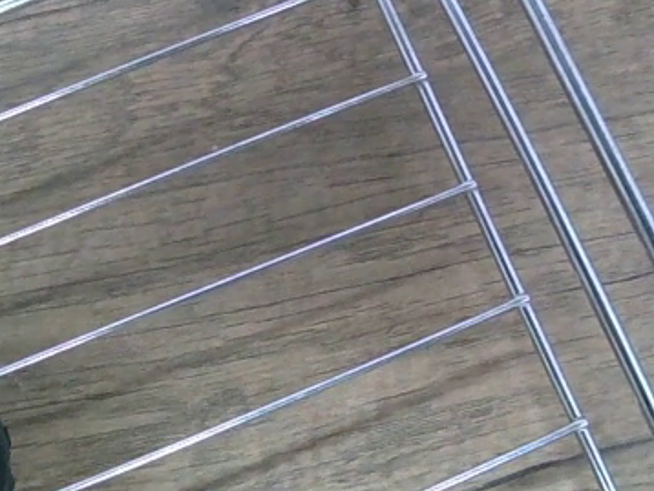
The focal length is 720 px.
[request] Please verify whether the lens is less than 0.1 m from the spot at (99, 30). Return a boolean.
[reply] False
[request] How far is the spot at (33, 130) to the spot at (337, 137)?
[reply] About 0.087 m.
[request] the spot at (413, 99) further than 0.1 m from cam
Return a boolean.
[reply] True
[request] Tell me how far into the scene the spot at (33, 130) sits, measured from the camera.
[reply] About 0.201 m.
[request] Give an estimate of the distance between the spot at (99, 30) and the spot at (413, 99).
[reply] About 0.094 m.
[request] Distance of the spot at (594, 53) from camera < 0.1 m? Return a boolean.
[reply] False
